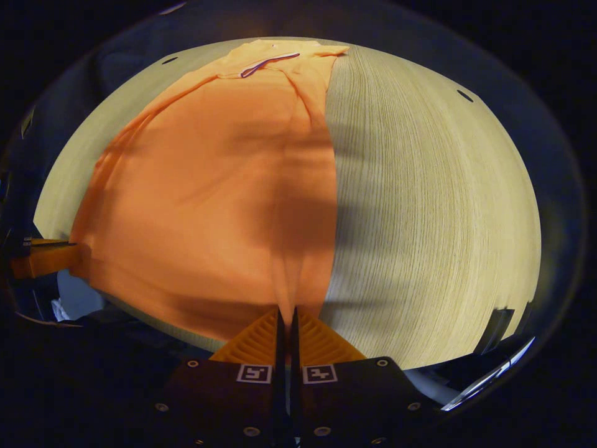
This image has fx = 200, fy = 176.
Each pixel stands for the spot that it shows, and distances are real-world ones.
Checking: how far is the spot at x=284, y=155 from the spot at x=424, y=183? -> 14.1 cm.
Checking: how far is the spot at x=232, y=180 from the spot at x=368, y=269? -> 13.9 cm.
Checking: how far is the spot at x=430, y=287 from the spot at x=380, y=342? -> 7.0 cm.
